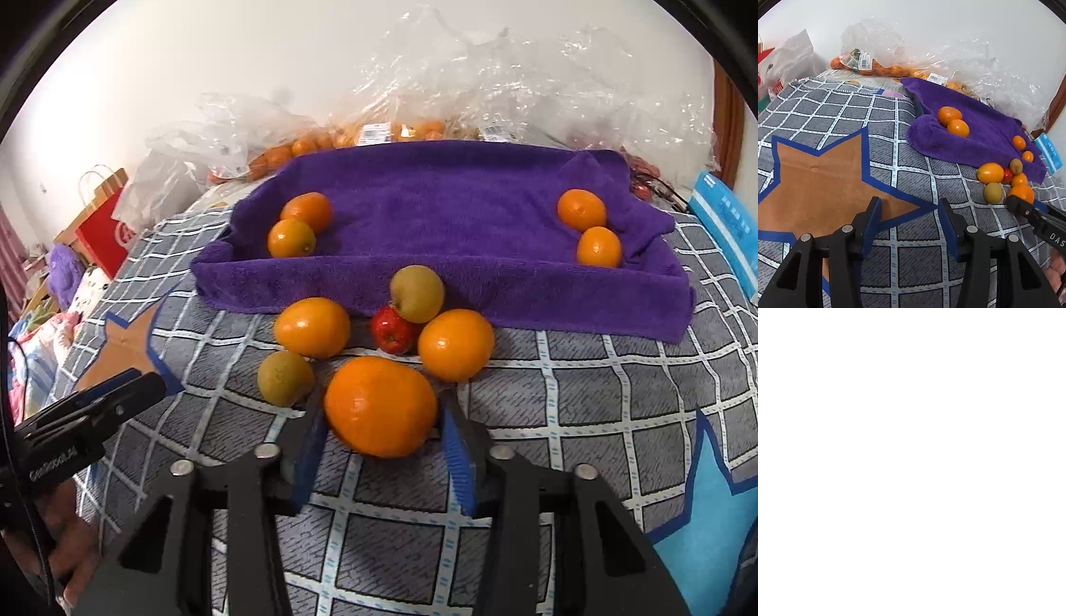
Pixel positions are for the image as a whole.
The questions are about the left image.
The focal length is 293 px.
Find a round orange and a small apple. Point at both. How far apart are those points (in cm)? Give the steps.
Round orange: at (457, 344), depth ≈ 11.7 cm
Small apple: at (393, 330), depth ≈ 13.6 cm
Offset across the image ≈ 2.6 cm
Depth offset = 13.6 - 11.7 = 1.9 cm
Distance = sqrt(offset across the image^2 + depth offset^2) = sqrt(2.6^2 + 1.9^2) = 3.2 cm
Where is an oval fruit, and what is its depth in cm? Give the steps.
Position in the image: (313, 328)
Edges: (304, 356), (321, 297)
Size in pixels = sqrt((321 - 304)^2 + (356 - 297)^2) = 61 px
Physical size ≈ 3.0 cm
Distance from the camera = focal length * physical size / size in pixels = 293 * 3.0 / 61 = 14.4 cm
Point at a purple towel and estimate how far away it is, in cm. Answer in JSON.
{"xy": [455, 214], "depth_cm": 21.5}
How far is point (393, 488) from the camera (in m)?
0.10
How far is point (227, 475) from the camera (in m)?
0.07
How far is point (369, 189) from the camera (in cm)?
26.5
